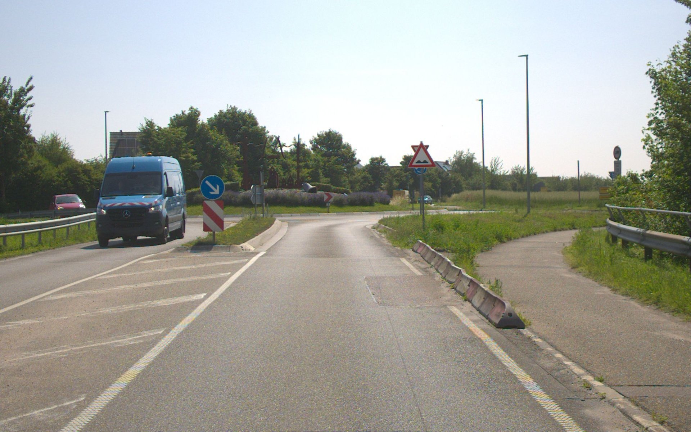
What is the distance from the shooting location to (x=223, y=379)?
9.93 meters

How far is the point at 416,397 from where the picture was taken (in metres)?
9.12

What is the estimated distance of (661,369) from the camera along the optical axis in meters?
10.3

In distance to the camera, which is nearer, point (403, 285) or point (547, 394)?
point (547, 394)

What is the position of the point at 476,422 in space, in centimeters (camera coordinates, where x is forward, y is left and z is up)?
(817, -88, -139)

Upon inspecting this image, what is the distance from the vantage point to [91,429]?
25.7ft

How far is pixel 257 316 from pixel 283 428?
267 inches

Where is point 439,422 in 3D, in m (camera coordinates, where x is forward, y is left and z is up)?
(8.15, -0.64, -1.38)

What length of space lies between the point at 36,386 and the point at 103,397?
2.53 ft

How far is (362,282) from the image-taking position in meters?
19.6

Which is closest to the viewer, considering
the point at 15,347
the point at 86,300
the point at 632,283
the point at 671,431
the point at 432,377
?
the point at 671,431

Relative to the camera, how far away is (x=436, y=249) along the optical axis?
2755cm

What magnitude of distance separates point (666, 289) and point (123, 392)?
376 inches

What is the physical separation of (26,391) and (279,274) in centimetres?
1193

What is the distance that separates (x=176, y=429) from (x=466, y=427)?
1.86 meters

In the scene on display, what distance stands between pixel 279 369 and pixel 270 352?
3.46 feet

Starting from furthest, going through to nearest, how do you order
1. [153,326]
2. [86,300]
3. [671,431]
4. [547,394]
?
[86,300]
[153,326]
[547,394]
[671,431]

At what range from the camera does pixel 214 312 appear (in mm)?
14987

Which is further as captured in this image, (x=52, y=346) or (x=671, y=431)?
(x=52, y=346)

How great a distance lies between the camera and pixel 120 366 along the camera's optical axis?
34.5 feet

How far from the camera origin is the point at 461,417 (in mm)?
8398

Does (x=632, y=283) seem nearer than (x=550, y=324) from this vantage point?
No

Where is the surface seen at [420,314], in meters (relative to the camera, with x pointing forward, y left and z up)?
(15.11, -0.95, -1.25)
